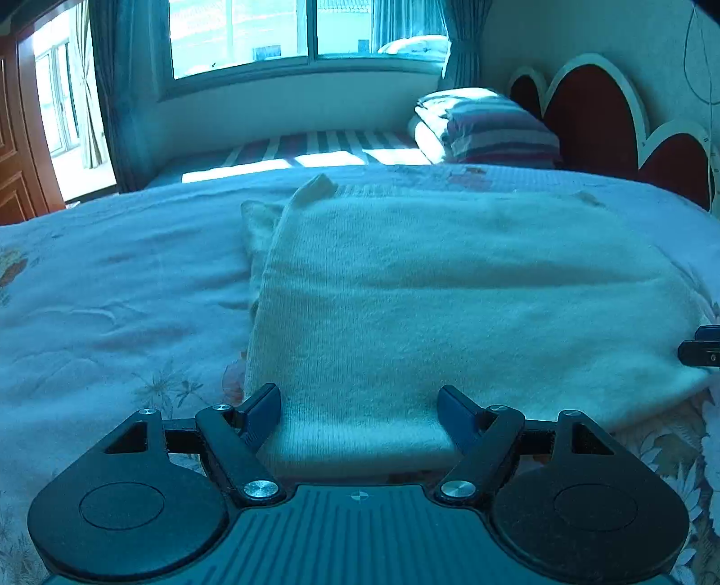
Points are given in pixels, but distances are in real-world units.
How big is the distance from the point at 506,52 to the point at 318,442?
2.09 metres

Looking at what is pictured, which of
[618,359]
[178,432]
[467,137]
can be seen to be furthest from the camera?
[467,137]

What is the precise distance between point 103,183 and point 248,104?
6.388 feet

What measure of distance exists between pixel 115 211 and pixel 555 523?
19.91 inches

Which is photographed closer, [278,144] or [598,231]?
[598,231]

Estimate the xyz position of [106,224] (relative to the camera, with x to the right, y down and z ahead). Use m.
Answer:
(-0.322, -0.112, 0.324)

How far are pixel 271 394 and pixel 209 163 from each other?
5.367ft

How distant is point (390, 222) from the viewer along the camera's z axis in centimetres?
26.7

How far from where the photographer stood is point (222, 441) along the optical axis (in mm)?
81

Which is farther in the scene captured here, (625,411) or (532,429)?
(625,411)

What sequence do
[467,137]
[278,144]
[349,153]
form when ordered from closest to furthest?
[467,137] → [349,153] → [278,144]

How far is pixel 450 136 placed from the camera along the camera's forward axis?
112.6cm

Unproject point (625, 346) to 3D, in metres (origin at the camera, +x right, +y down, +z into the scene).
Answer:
(0.182, 0.023, 0.181)

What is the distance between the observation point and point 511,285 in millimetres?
215

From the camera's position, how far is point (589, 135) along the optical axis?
1.02 metres

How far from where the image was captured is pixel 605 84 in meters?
0.82

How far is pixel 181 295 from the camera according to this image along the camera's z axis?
22.6cm

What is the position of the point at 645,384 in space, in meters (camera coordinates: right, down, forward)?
(0.182, 0.046, 0.156)

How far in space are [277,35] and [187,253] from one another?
188.2 cm

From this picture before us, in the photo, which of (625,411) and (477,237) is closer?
(625,411)

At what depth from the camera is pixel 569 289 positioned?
0.22 metres

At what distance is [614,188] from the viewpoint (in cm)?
42.4

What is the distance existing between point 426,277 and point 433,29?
93.01 inches
